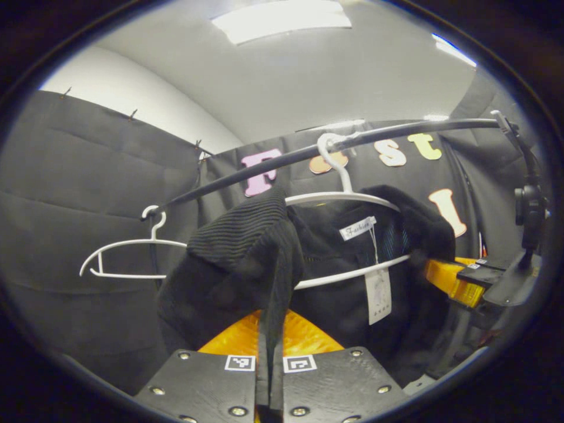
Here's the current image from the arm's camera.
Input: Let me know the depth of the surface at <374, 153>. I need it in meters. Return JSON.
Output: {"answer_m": 1.045}
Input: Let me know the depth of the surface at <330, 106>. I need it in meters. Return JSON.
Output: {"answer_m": 2.313}
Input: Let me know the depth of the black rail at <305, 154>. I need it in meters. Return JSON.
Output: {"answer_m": 0.262}
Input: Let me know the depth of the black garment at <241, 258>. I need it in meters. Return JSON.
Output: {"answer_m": 0.113}
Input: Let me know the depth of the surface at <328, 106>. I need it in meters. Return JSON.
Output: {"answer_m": 2.301}
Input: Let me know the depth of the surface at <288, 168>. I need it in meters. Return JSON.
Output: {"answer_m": 1.183}
